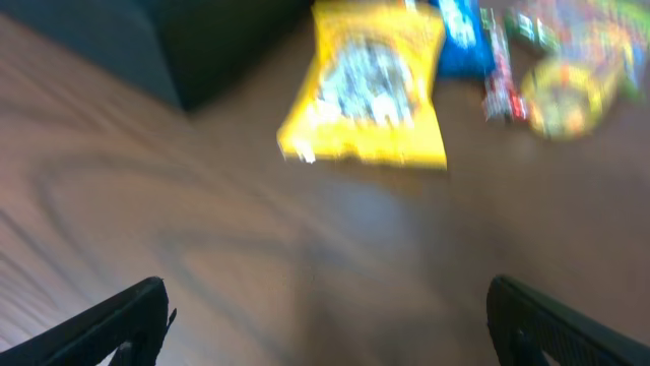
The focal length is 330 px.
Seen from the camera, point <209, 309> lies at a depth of 0.179 m.
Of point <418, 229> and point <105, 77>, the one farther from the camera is point <105, 77>.
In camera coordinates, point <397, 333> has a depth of 0.182 m.
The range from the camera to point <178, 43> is 0.198 m.
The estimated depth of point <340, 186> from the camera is 0.227 m.
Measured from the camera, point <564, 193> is 0.245 m away.
